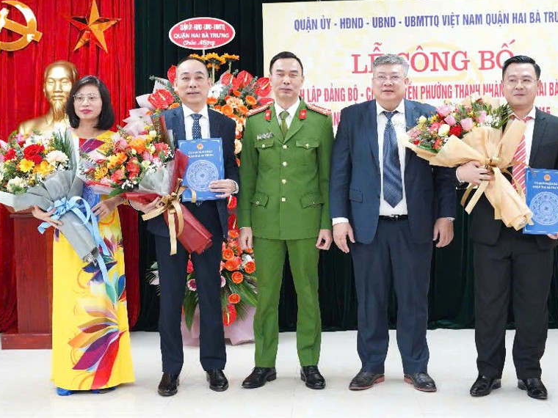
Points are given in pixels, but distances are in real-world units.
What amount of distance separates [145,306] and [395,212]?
2431 mm

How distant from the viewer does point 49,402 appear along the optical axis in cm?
341

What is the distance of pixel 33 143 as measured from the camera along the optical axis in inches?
131

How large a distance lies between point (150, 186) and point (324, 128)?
0.92 meters

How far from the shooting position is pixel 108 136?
3.56m

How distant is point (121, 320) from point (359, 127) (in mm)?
1536

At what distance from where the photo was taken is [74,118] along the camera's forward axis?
3557mm

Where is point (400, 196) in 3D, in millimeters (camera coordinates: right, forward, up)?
(592, 3412, 63)

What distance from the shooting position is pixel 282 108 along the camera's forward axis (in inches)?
139

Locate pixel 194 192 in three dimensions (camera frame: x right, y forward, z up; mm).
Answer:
(-397, 3337, 78)

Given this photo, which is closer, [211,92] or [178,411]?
[178,411]

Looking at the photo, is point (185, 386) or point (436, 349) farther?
point (436, 349)

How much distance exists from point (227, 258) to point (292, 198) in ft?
4.10

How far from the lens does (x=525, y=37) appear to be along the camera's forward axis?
483cm

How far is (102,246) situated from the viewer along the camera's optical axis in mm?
3455

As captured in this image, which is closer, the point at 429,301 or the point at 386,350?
the point at 386,350

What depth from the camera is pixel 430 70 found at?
16.0 ft

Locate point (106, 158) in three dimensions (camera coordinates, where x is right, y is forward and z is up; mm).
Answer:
(-787, 3223, 229)

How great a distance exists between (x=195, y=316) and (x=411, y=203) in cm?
190

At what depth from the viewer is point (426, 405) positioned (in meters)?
3.22

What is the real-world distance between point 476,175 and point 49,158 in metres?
1.96
